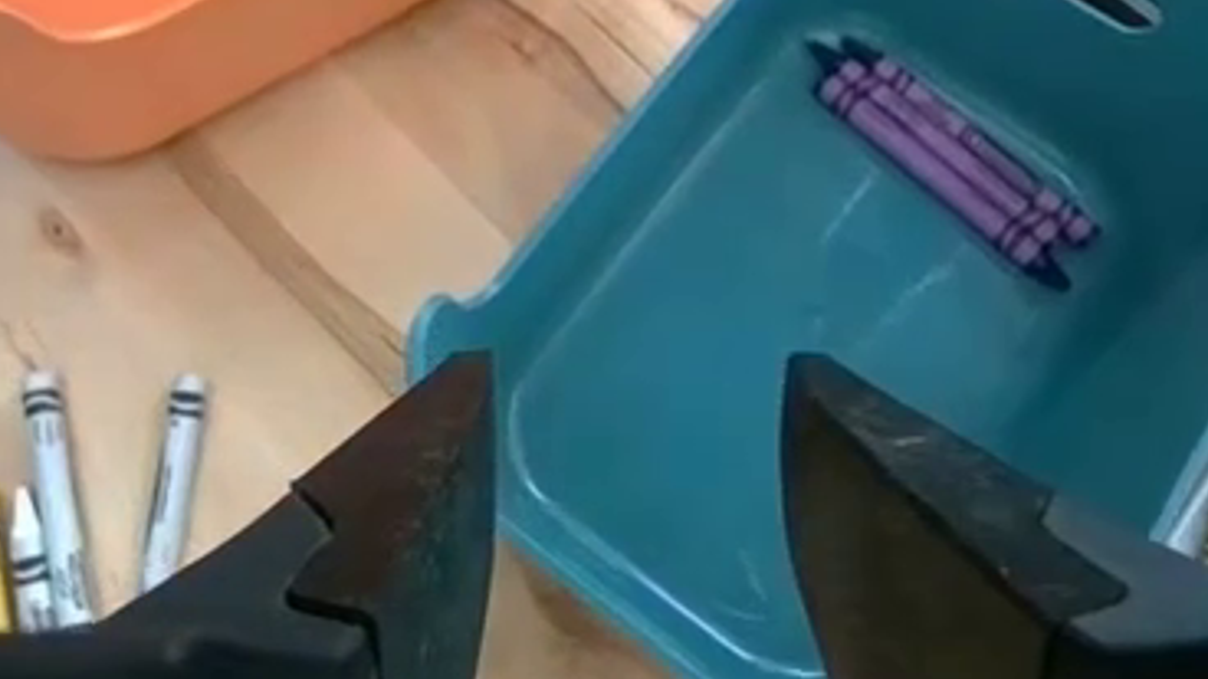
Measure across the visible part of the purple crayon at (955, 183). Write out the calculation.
True size ≈ 8.8 cm
Endpoints: (831, 77), (1068, 279)
Apparent size = √((1068 − 831)² + (279 − 77)²) = 311 px
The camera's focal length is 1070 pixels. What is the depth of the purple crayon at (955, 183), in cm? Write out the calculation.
Depth = focal length × true size / apparent size = 1070 × 8.8 / 311 = 30.3 cm
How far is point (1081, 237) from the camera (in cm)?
30.3
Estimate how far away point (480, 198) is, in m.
0.310
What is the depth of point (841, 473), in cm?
8.8
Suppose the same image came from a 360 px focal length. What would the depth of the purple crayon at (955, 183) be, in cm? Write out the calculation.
Depth = focal length × true size / apparent size = 360 × 8.8 / 311 = 10.2 cm
